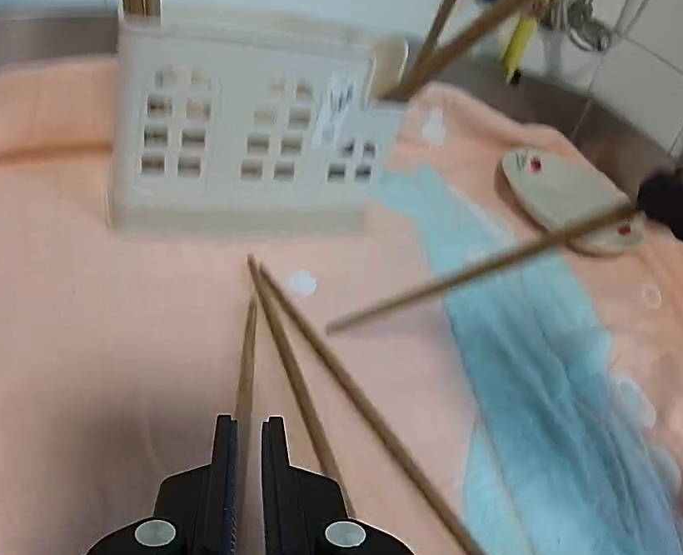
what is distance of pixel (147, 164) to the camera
Roughly 28.7 cm.
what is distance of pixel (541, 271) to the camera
Roughly 45.1 cm.
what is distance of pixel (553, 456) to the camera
Roughly 28.8 cm.
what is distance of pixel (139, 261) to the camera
Roughly 30.0 cm.
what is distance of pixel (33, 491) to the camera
Roughly 17.5 cm.
